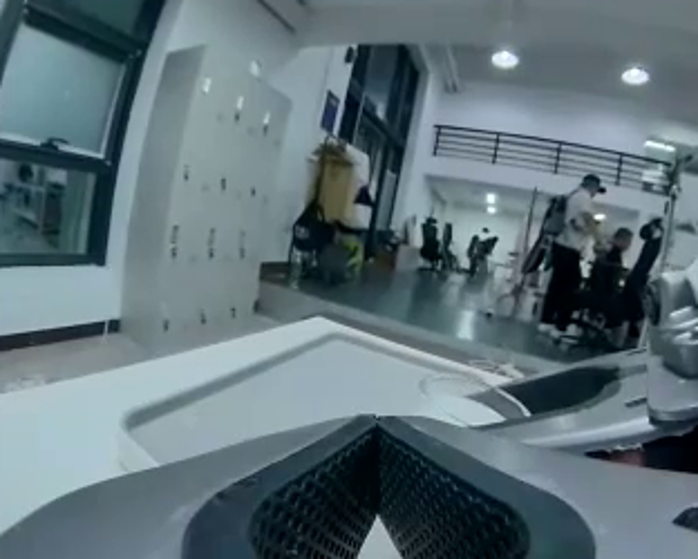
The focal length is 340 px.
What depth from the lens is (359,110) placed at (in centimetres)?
449.7

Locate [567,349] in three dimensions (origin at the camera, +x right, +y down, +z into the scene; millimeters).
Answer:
(1849, 631, 2551)

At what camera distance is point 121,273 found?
2.071 meters

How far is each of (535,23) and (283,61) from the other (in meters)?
2.210

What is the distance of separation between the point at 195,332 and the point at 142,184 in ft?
3.296

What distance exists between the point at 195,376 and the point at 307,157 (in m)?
3.472

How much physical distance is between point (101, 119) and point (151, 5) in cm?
91.8

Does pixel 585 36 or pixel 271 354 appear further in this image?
pixel 585 36

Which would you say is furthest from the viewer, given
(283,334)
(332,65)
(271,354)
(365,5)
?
(332,65)

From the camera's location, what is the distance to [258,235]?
252.0 cm

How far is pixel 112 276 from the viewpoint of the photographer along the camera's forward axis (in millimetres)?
2061

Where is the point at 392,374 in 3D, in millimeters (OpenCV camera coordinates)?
(62, 137, 476)

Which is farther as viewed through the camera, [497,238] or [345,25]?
[497,238]

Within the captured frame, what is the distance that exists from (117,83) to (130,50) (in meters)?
0.246

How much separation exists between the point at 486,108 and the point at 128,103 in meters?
4.788

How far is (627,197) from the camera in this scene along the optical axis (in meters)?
4.530

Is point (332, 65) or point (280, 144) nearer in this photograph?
point (280, 144)

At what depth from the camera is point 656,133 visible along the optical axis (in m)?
3.918

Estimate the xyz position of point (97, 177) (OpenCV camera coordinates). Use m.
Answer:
(-1.756, -0.675, 1.998)

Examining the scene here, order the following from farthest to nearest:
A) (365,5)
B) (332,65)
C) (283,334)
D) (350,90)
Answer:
1. (350,90)
2. (332,65)
3. (365,5)
4. (283,334)

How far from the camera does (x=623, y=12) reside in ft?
5.049

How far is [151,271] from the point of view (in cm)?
186.0

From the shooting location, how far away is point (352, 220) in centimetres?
365.2
